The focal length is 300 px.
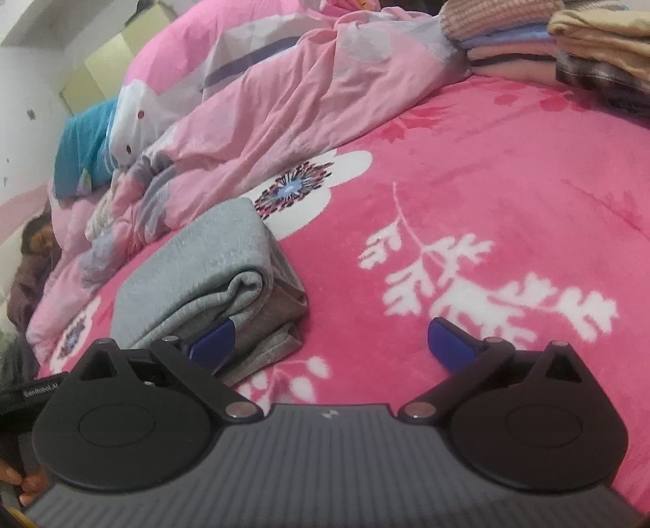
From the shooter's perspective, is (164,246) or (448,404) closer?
(448,404)

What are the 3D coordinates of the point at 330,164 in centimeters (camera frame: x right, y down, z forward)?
(0.0, -12.2, 42.4)

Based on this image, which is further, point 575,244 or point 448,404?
point 575,244

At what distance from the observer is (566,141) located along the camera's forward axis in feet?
0.68

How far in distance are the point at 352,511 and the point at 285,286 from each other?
6.66 inches

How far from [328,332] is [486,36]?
0.50m

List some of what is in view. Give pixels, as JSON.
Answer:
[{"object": "black strap", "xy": [35, 396]}]

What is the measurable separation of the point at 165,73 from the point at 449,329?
2.511 feet

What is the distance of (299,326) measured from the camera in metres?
0.20

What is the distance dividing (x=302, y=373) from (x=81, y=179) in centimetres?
91.3

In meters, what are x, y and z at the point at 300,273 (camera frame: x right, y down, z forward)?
(-0.025, 0.019, 0.253)

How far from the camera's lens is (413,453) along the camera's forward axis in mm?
43

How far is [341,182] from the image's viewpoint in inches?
14.07

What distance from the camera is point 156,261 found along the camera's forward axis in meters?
0.31

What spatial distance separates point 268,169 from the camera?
481 millimetres

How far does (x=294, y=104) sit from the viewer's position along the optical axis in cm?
47.1

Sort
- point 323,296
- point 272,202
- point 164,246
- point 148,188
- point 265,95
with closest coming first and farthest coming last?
point 323,296, point 164,246, point 272,202, point 265,95, point 148,188

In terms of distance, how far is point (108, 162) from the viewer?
633 mm
